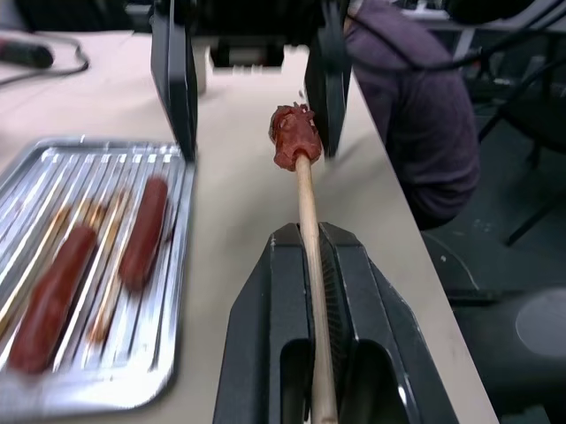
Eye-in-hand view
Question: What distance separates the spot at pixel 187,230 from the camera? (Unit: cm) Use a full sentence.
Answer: The spot at pixel 187,230 sits 22.6 cm from the camera.

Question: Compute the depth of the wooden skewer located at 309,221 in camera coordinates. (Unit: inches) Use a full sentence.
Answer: The wooden skewer located at 309,221 is at a depth of 3.7 in.

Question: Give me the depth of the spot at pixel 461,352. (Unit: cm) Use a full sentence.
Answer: The depth of the spot at pixel 461,352 is 17.2 cm.

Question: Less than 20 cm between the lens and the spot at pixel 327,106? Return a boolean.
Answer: True

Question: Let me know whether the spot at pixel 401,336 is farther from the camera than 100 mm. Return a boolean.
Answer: False

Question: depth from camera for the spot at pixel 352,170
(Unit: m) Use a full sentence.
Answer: The z-distance from the camera to the spot at pixel 352,170 is 0.303 m.

